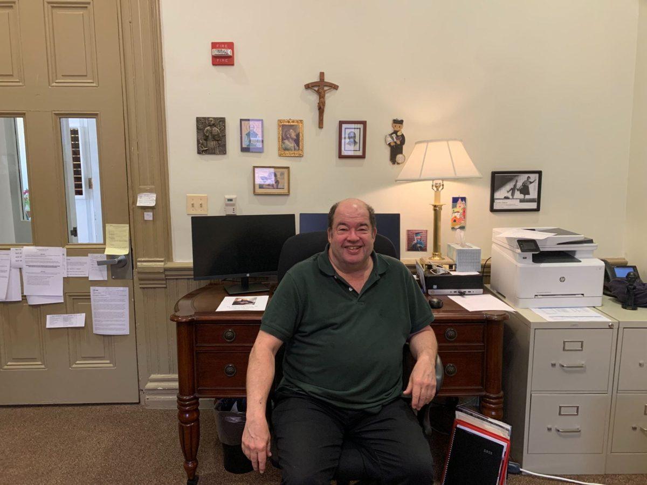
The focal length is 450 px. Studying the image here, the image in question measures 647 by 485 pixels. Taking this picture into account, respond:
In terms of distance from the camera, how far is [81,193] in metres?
2.50

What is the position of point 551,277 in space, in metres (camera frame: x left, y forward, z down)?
(-1.05, 2.07, 0.16)

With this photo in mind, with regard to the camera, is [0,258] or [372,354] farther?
[0,258]

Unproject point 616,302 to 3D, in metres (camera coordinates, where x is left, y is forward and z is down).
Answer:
(-1.43, 2.19, 0.29)

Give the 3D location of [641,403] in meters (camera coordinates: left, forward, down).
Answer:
(-1.41, 1.99, 0.71)

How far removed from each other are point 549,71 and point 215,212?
1.98 meters

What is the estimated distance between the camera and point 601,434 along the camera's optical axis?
6.60 ft

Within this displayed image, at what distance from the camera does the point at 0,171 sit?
250 cm

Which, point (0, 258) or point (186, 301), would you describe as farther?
point (0, 258)

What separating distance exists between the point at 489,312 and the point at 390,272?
0.57m

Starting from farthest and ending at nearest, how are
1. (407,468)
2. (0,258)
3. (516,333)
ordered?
(0,258) > (516,333) > (407,468)

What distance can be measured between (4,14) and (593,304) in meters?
3.30

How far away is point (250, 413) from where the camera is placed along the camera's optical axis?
1.40m

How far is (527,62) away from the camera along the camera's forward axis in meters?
2.44

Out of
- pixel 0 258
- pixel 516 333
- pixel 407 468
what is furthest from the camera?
pixel 0 258

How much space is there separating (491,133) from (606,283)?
0.98 meters

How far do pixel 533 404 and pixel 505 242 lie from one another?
0.75 metres

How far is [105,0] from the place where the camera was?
234cm

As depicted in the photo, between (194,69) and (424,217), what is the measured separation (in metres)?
1.48

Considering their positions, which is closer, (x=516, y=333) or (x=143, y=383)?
(x=516, y=333)

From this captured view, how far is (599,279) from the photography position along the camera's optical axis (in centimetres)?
209

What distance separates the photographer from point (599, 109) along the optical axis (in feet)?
8.13

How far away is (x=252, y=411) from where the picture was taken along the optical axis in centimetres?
140
